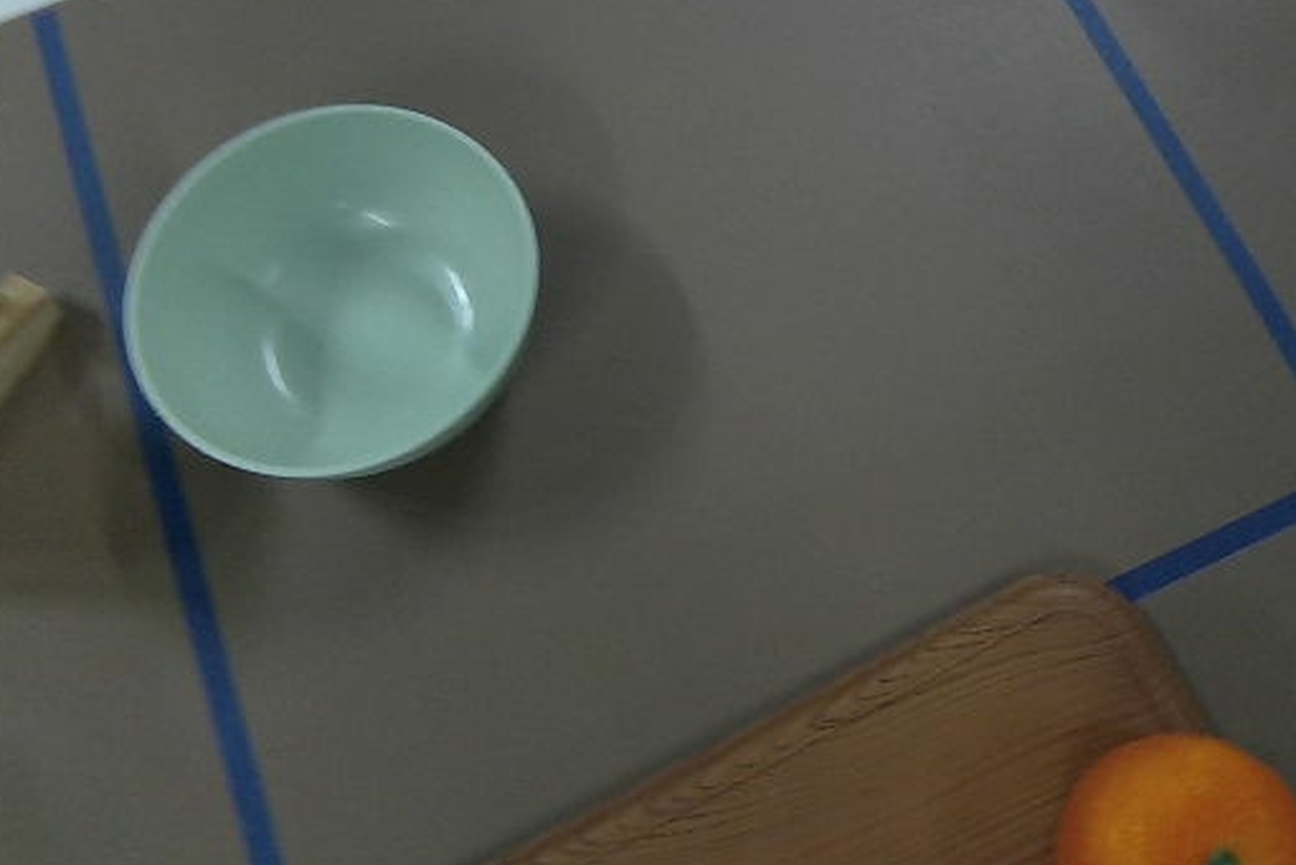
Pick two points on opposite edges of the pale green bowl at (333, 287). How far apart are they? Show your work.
Actual size ≈ 13.8 cm
Edge pixels: (128, 291), (538, 291)
Size in pixels = 538 - 128 = 410 px
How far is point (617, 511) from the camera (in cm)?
42.8
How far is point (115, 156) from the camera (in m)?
0.478
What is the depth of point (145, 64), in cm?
49.3
